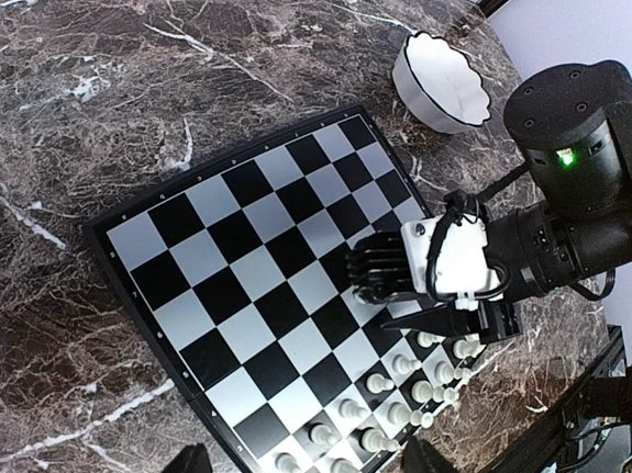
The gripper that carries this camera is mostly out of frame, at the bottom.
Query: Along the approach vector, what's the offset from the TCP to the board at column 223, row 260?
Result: 0.181m
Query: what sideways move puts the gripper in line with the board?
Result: Left 0.057m
